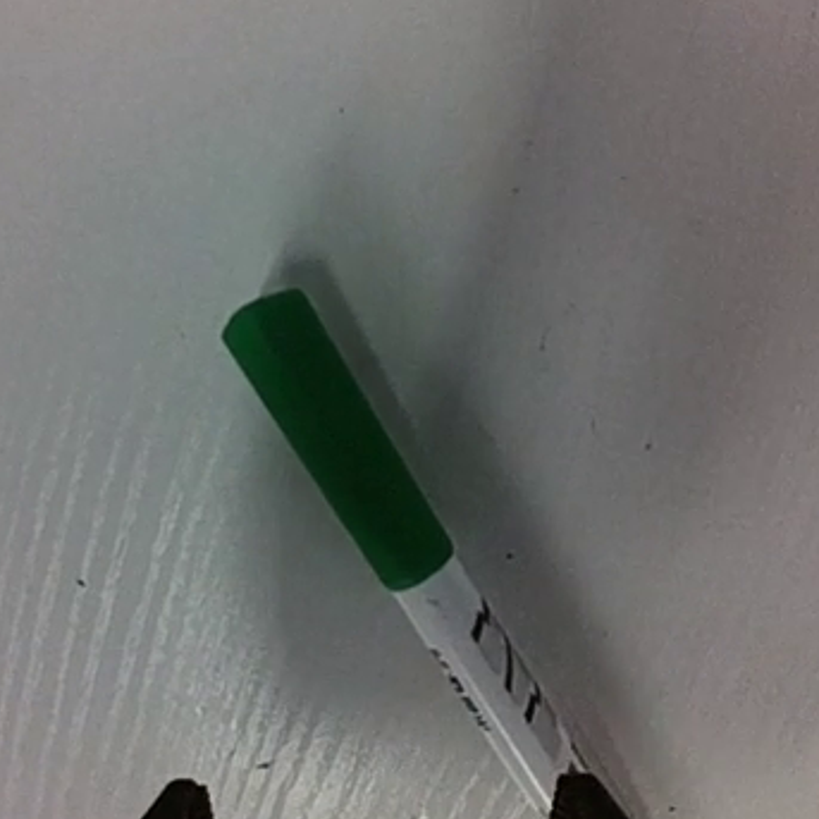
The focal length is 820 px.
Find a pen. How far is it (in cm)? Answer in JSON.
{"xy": [275, 337], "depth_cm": 10.5}
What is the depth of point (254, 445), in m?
0.119
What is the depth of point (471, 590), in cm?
11.1
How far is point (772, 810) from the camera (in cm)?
11.6
